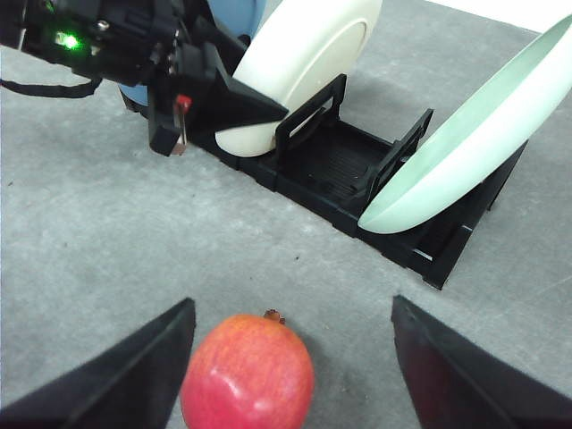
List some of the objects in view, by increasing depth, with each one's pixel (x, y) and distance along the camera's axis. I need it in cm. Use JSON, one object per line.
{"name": "white plate", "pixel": [491, 126], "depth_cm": 20.8}
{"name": "red pomegranate", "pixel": [250, 372], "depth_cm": 21.9}
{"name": "white plate", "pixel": [304, 45], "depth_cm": 27.4}

